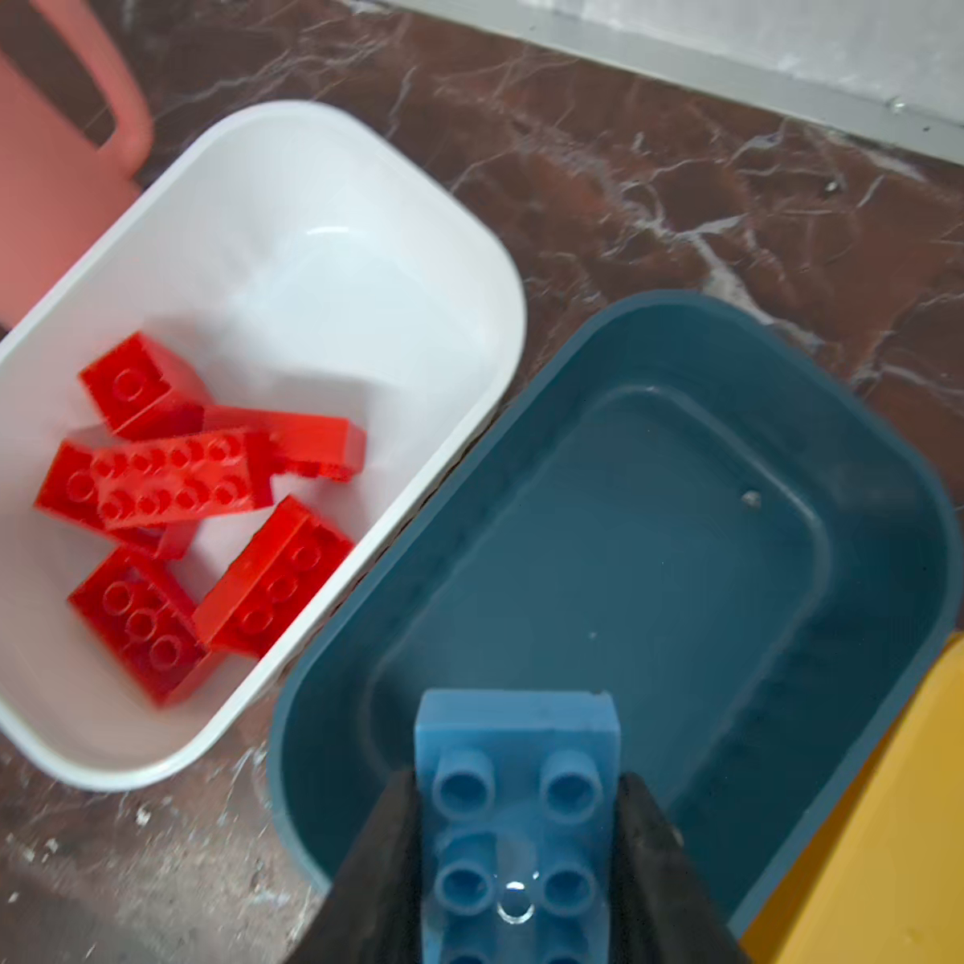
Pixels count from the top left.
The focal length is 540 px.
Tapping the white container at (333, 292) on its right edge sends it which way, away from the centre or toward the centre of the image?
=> away from the centre
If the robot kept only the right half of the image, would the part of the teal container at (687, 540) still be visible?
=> yes
